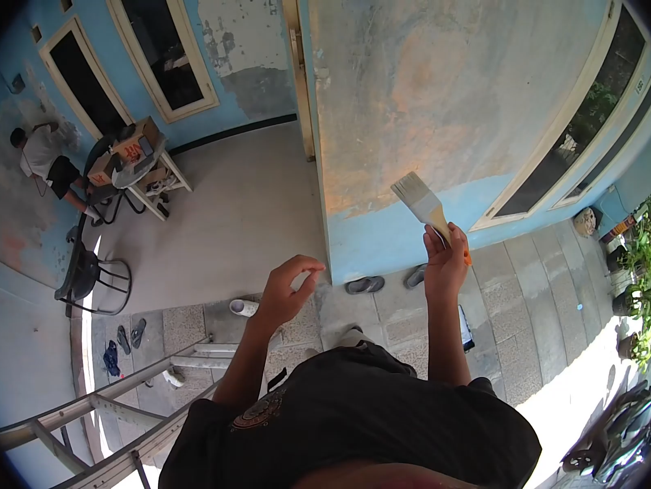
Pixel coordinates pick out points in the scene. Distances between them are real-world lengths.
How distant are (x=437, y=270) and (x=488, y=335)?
152.8 cm

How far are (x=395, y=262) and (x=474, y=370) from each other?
0.97m

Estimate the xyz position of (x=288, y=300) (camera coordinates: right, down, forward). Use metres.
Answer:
(-0.060, 0.091, 0.400)

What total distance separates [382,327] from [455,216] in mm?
843

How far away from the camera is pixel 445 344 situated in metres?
0.40

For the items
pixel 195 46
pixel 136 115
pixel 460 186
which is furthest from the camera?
pixel 136 115

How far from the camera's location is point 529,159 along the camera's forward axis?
0.71m

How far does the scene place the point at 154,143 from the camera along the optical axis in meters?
1.44

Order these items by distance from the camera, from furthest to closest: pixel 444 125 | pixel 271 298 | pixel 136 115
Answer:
pixel 136 115
pixel 444 125
pixel 271 298

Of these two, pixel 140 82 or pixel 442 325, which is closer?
pixel 442 325

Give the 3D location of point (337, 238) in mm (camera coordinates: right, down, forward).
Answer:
(48, -26, 1025)

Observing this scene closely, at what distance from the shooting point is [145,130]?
4.491 ft

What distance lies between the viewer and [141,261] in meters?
1.66

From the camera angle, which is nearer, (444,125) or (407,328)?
(444,125)

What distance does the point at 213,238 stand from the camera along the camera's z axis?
181.5 cm

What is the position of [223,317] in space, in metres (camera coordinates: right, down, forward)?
(-0.683, 0.491, 1.538)

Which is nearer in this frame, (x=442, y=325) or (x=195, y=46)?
(x=442, y=325)

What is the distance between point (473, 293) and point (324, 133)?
161.3 centimetres

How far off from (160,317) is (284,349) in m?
0.99

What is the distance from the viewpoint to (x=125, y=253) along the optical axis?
1694mm

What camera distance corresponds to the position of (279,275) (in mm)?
408

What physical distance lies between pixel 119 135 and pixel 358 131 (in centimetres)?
200.6

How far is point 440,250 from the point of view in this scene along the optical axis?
437mm
